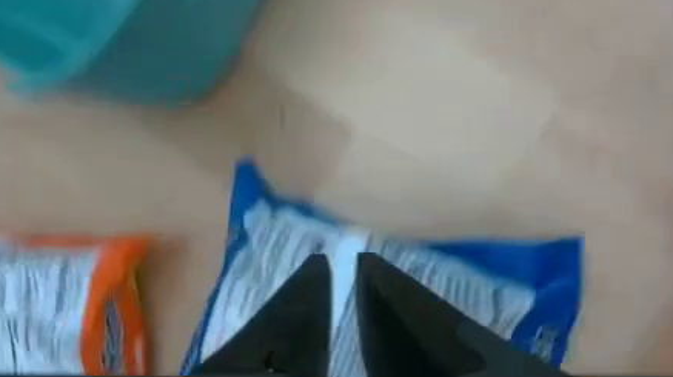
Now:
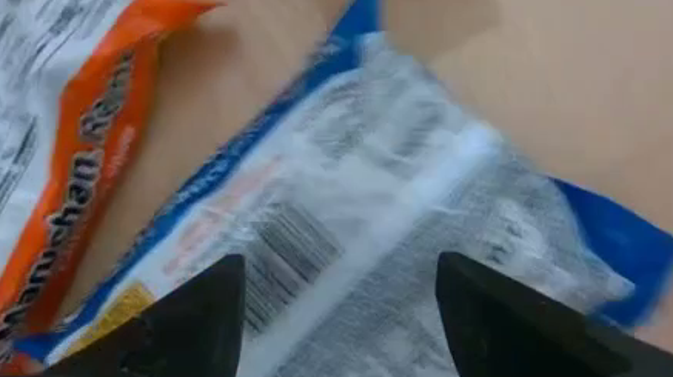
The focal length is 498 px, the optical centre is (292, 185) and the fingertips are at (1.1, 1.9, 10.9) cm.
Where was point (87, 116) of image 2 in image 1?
[103, 355]
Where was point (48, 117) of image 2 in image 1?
[77, 370]
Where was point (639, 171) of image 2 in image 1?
[516, 194]
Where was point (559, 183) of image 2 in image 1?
[437, 247]
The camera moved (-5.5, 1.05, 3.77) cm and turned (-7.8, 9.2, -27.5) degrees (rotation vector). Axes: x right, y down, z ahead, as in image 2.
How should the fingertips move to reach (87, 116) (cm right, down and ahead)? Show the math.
Match in image 1: (103, 355)
Lens distortion: small
With the camera's turn undone = (103, 355) rotated by (7.8, -9.2, 27.5) degrees = (-33, 165)
Shift in x = -33 − 87 = -120 px
Pixels from centre = -33 − 292 = -325 px
Depth = (focal length × move right − pixels from centre × move ahead) / shift = (498 × (-5.5) − (-325) × 3.77) / (-120) = (-2739 − (-1225.25)) / (-120) = -1513.75 / (-120) = 12.6 cm
Right of the camera = (x − centre x) × depth / focal length = (87 − 292) × 12.6 / 498 = -5.2 cm
Down from the camera = (y − centre y) × depth / focal length = (116 − 185) × 12.6 / 498 = -1.7 cm
From the fingertips = (right, down, depth) − fingertips = (-5.2, -1.7, 12.6) − (1.1, 1.9, 10.9) = (-6.3, -3.6, 1.7) cm
Would closing now pinch that exact spot? no
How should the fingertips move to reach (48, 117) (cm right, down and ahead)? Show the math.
Match in image 1: (77, 370)
Lens distortion: small
With the camera's turn undone = (77, 370) rotated by (7.8, -9.2, 27.5) degrees = (-68, 167)
Shift in x = -68 − 48 = -116 px
Pixels from centre = -68 − 292 = -360 px
Depth = (focal length × move right − pixels from centre × move ahead) / shift = (498 × (-5.5) − (-360) × 3.77) / (-116) = (-2739 − (-1357.2)) / (-116) = -1381.8 / (-116) = 11.9 cm
Right of the camera = (x − centre x) × depth / focal length = (48 − 292) × 11.9 / 498 = -5.8 cm
Down from the camera = (y − centre y) × depth / focal length = (117 − 185) × 11.9 / 498 = -1.6 cm
From the fingertips = (right, down, depth) − fingertips = (-5.8, -1.6, 11.9) − (1.1, 1.9, 10.9) = (-6.9, -3.5, 1.0) cm
Would closing now pinch that exact spot? no
